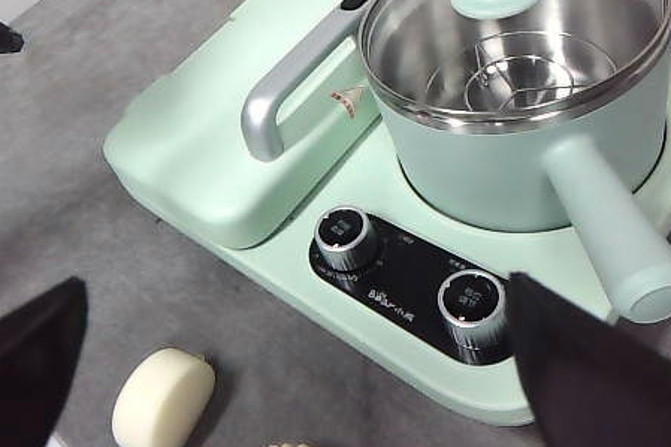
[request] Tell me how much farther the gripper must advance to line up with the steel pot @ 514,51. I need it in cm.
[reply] 25.1 centimetres
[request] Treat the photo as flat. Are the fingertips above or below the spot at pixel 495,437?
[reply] Above
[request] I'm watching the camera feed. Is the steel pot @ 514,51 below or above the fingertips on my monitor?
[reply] Above
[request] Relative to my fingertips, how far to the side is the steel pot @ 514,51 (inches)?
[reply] Right by 4.6 inches
